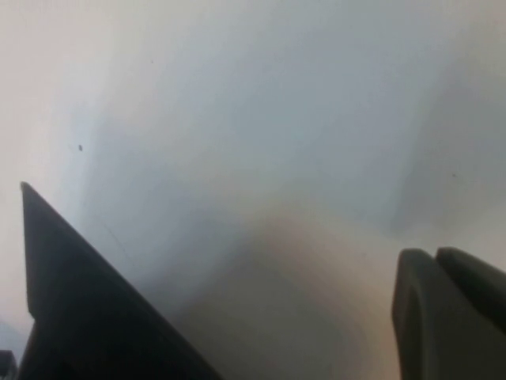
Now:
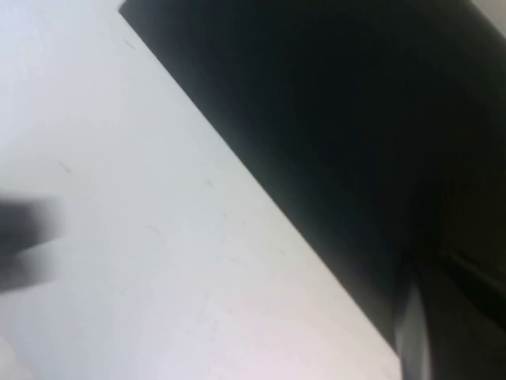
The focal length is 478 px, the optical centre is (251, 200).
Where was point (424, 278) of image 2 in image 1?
on the gripper
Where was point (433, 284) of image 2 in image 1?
on the gripper
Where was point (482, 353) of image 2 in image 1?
on the gripper
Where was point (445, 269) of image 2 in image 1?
on the gripper
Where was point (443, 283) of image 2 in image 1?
on the gripper
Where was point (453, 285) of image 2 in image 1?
on the gripper
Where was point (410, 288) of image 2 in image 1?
on the gripper
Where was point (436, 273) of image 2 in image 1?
on the gripper
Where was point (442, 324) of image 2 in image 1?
on the gripper
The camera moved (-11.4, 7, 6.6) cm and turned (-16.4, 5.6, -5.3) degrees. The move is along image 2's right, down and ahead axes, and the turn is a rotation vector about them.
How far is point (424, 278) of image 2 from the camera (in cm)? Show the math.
Match in image 1: it moves with the camera, so can't triangulate
Estimated depth: about 10.0 cm
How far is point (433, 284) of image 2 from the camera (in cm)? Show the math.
Match in image 1: it moves with the camera, so can't triangulate
Estimated depth: about 9.6 cm
